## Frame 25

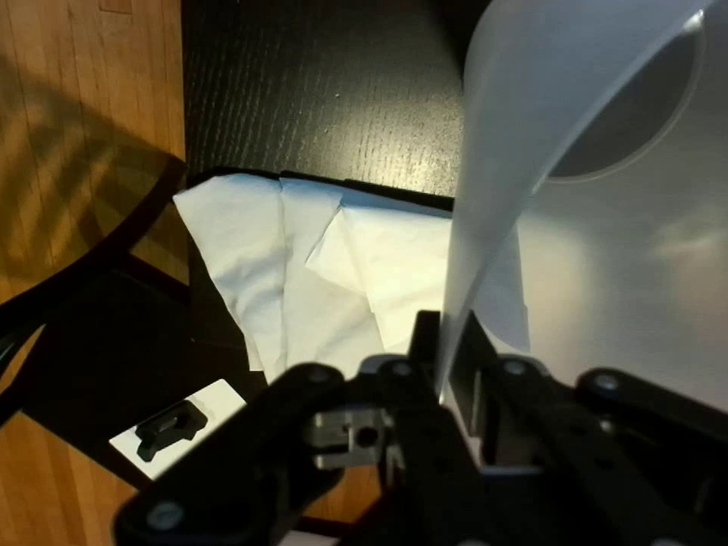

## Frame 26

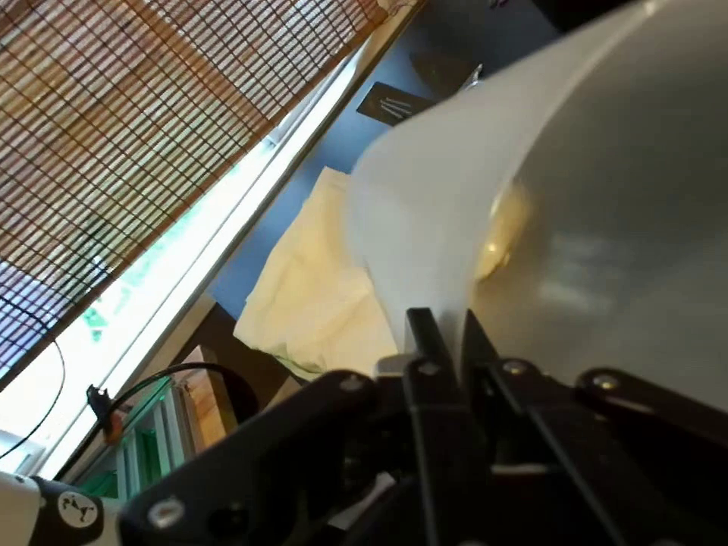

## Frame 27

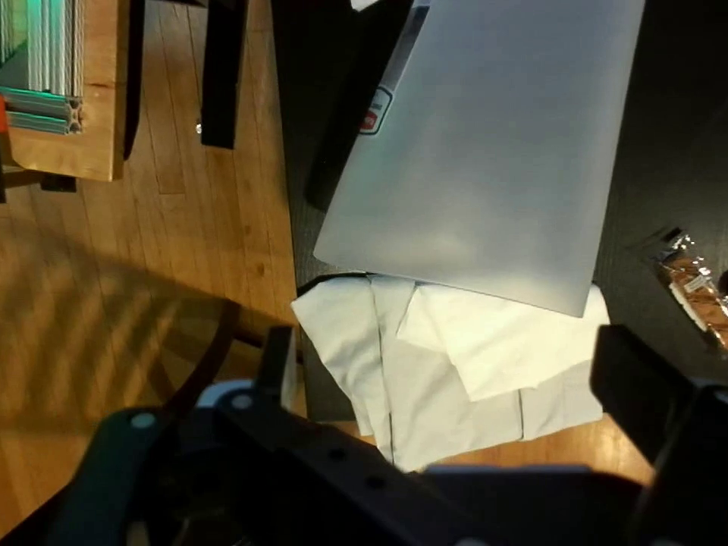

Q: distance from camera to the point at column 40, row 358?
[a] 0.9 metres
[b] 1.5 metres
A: [b] 1.5 metres
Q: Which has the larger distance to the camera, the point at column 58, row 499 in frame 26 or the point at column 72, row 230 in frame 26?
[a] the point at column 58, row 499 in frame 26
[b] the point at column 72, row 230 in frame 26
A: [b] the point at column 72, row 230 in frame 26
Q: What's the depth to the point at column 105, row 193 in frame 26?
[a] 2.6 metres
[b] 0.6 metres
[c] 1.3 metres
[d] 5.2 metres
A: [c] 1.3 metres
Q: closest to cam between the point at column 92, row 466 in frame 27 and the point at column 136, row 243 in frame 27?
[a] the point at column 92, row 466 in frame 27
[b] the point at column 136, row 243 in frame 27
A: [a] the point at column 92, row 466 in frame 27
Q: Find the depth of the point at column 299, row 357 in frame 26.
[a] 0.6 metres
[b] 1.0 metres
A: [a] 0.6 metres
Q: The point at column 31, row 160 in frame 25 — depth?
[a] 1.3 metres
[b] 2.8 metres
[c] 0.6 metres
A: [a] 1.3 metres
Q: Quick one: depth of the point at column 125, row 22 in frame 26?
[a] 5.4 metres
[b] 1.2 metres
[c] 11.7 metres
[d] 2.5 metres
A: [b] 1.2 metres
